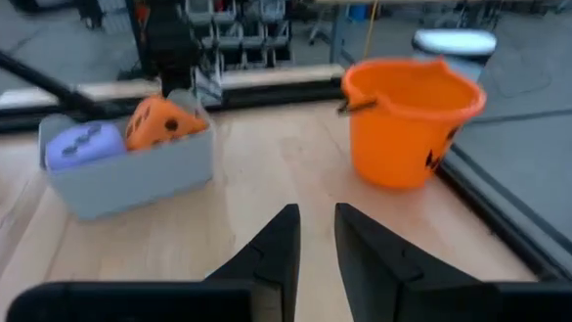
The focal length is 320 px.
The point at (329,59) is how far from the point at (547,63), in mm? About 2340 mm.
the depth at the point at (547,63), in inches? About 129.6 in.
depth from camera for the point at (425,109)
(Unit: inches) About 17.8 in.
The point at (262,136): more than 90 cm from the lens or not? No.
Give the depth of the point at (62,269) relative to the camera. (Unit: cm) About 32.5 cm.
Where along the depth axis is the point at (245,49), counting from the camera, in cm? About 211.4 cm.
